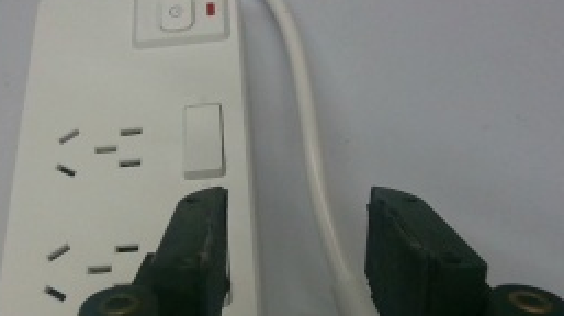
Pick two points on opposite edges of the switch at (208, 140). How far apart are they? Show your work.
True size ≈ 1.3 cm
Opposite edges: (185, 142), (223, 140)
Size in pixels = √((223 − 185)² + (142 − 140)²) = 38 px
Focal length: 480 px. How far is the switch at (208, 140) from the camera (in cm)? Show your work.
Distance from the camera = focal length × true size / size in pixels = 480 × 1.3 / 38 = 16.4 cm
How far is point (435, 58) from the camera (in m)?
0.20
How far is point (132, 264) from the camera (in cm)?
15.3
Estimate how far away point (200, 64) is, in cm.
18.1
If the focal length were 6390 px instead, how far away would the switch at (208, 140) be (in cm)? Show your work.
Distance from the camera = focal length × true size / size in pixels = 6390 × 1.3 / 38 = 218.6 cm
